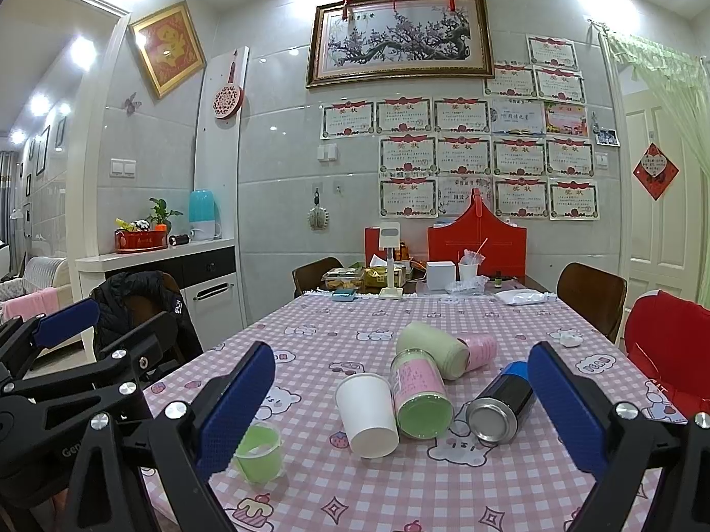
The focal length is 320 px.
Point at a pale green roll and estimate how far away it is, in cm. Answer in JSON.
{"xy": [451, 355], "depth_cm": 44.6}
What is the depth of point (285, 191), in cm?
154.0
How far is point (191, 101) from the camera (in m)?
1.447
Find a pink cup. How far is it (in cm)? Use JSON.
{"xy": [483, 346], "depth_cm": 48.7}
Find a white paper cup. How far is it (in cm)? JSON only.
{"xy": [363, 395], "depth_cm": 32.9}
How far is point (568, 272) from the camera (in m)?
1.091
